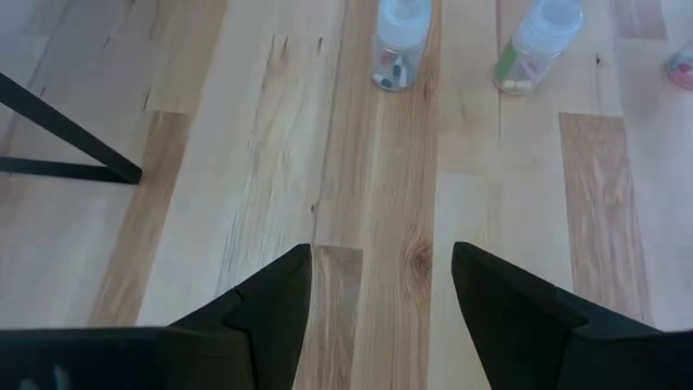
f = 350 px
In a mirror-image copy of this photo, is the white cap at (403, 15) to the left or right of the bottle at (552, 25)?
Right.

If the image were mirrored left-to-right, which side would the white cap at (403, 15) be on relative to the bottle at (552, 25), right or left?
Right.

